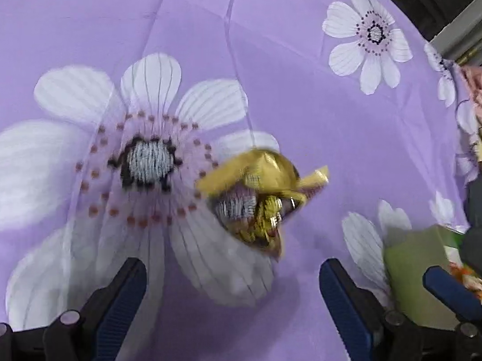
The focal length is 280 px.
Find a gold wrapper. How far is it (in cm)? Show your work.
Pixel: (258, 187)
Opposite edges: (230, 232), (280, 154)
Size in pixels = sqrt((280 - 230)^2 + (232 - 154)^2) = 93 px
Physical size: about 5.9 cm
Depth = focal length * physical size / size in pixels = 280 * 5.9 / 93 = 17.8 cm
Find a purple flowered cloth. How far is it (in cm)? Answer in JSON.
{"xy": [99, 50], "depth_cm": 20.9}
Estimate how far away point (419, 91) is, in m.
0.489
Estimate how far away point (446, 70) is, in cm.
51.7
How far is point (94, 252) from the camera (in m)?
0.136
